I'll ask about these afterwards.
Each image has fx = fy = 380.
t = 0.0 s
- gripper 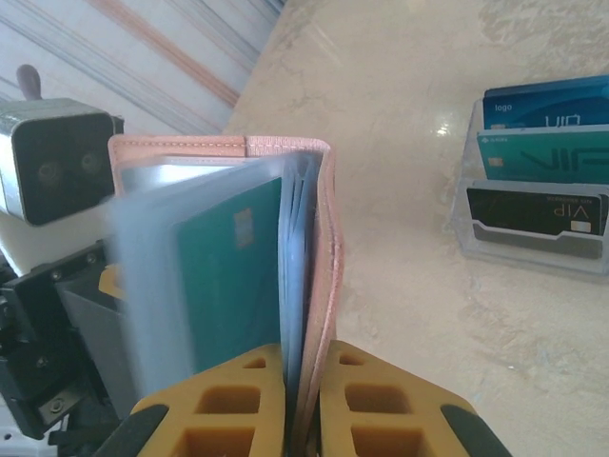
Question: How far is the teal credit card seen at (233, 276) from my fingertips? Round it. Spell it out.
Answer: Three centimetres.

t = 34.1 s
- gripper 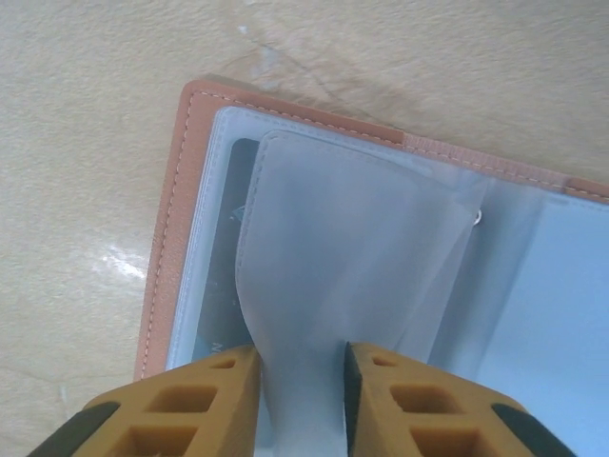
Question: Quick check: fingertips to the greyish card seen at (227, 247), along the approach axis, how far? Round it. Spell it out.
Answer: Two centimetres.

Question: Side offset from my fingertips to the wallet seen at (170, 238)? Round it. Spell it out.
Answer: Left: four centimetres.

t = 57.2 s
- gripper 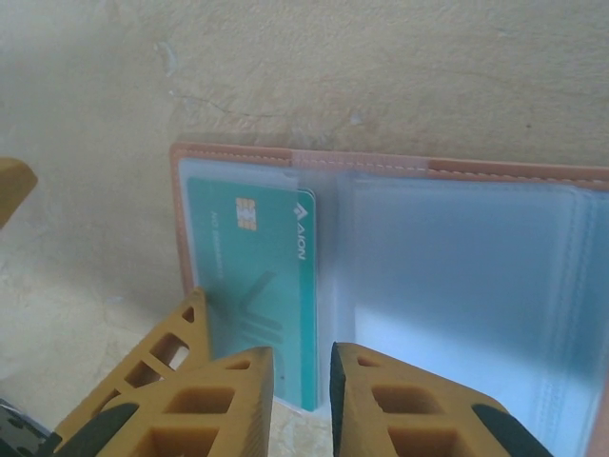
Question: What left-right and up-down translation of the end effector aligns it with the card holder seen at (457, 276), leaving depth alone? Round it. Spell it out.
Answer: Right: four centimetres, up: one centimetre.

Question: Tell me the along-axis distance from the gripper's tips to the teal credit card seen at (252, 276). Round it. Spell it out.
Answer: Four centimetres.

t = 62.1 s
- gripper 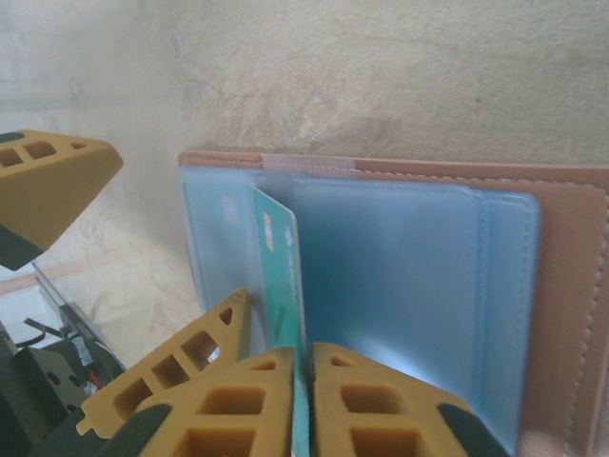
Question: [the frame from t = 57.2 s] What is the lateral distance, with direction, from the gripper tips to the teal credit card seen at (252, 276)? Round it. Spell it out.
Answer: Left: two centimetres.

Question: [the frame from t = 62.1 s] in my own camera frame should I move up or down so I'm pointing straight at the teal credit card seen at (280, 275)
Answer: Up.

